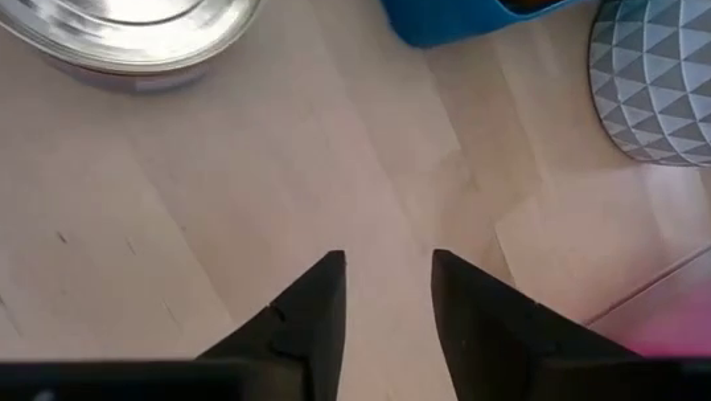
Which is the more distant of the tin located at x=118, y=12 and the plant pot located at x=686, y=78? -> Ranking the tin located at x=118, y=12 and the plant pot located at x=686, y=78 by depth, the farther comes out as the plant pot.
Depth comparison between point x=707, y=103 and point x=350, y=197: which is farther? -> Between point x=707, y=103 and point x=350, y=197, the greater distance from the camera belongs to point x=707, y=103.
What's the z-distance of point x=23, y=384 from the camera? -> In camera coordinates, point x=23, y=384 has a depth of 34mm.
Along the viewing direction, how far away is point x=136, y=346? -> From where the picture was taken, point x=136, y=346 is about 157mm away.
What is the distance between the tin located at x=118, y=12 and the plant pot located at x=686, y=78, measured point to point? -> The distance of the tin located at x=118, y=12 from the plant pot located at x=686, y=78 is about 275mm.
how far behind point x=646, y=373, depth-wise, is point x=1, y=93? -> The additional distance from the camera to point x=1, y=93, beyond point x=646, y=373, is 99mm.
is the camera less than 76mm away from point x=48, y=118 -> nope
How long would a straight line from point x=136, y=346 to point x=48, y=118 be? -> Taking depth into account, point x=136, y=346 and point x=48, y=118 are 86mm apart.
